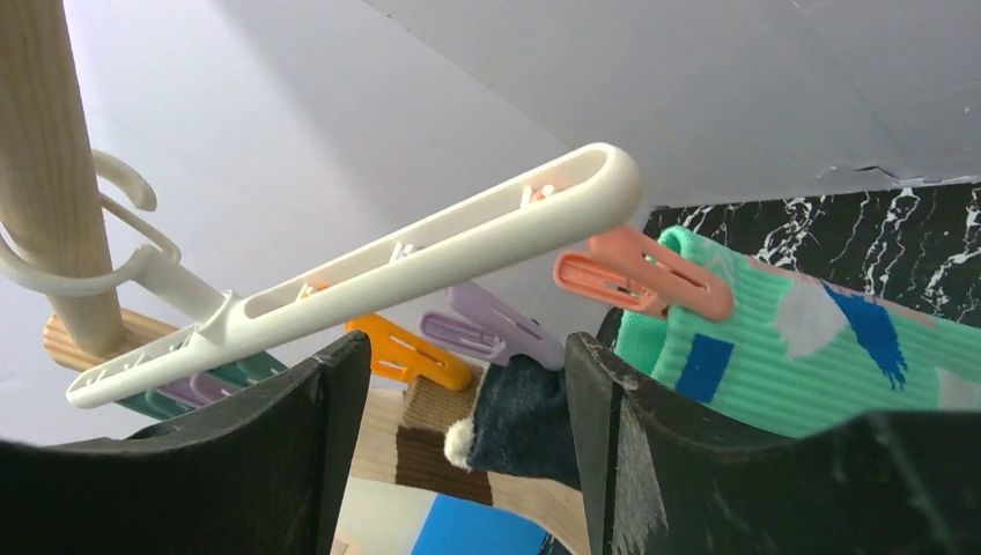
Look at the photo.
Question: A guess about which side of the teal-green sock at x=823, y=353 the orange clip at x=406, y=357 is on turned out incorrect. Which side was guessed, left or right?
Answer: Right.

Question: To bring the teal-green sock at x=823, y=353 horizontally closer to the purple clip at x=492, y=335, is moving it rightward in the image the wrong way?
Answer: Yes.

